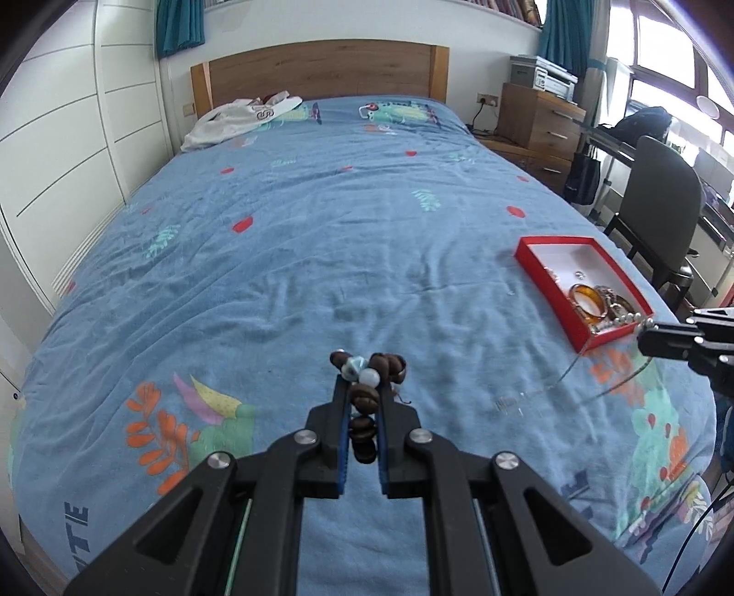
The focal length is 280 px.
Weighing the red jewelry box at [527, 261] against the wooden headboard at [316, 68] for camera distance, the nearer is the red jewelry box.
The image puts the bed at [321, 229] at a depth of 0.43 m.
The white garment at [238, 117] lies at roughly 1.01 m from the camera.
The distance of the red jewelry box at [527, 261] from the bed at [321, 229] is about 0.33 m.
In camera coordinates, the point at [479, 462] has a depth of 0.07 m.
Looking at the point at [235, 401] and the point at [343, 217], the camera sits closer to the point at [235, 401].
The real-world distance between the white garment at [238, 117] and the point at [437, 357] is approximately 1.38 m.
